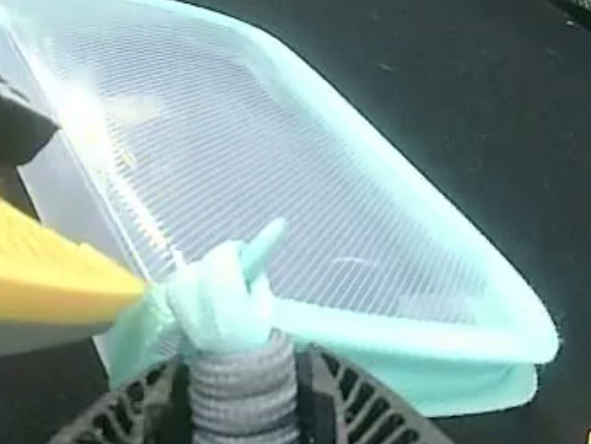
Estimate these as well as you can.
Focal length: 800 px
From the lens, the spot at pixel (242, 306) is about twelve centimetres away.
From the lens, the spot at pixel (492, 148) is about thirty-five centimetres away.
From the lens, the spot at pixel (160, 50) is about twenty-nine centimetres away.
